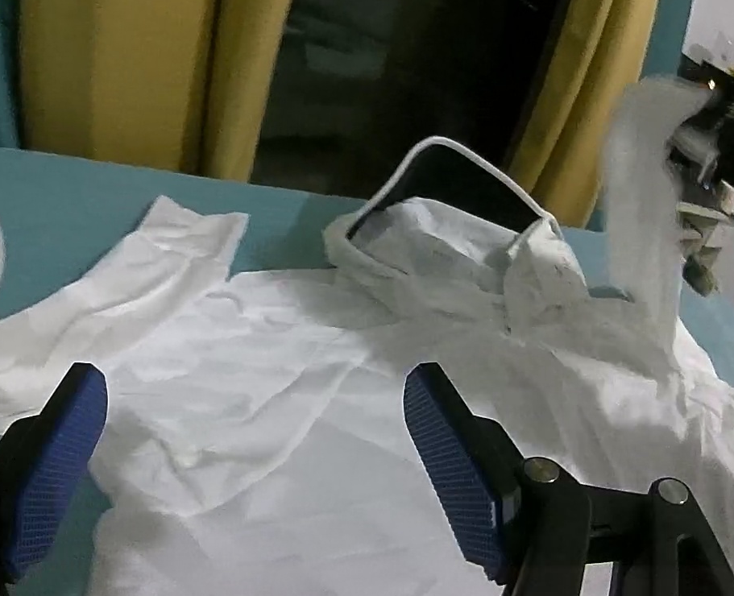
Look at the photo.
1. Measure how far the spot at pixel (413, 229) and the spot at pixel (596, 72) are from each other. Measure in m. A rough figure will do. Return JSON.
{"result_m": 0.68}
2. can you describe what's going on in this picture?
a white garment is spread out on a flat teal surface, with a black gripper reaching in from the bottom. behind it are yellowish curtains around a dark gap, and there's part of another mechanical-looking thing at the right edge.
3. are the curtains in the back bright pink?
no, the curtains are a mustard yellow.
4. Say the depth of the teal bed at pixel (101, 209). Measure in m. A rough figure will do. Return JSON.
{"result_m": 0.35}
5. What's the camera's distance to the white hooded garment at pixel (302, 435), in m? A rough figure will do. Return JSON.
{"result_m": 0.27}
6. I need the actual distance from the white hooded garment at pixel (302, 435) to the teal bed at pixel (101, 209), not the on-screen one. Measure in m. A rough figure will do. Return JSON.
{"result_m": 0.24}
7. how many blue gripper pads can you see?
two blue pads
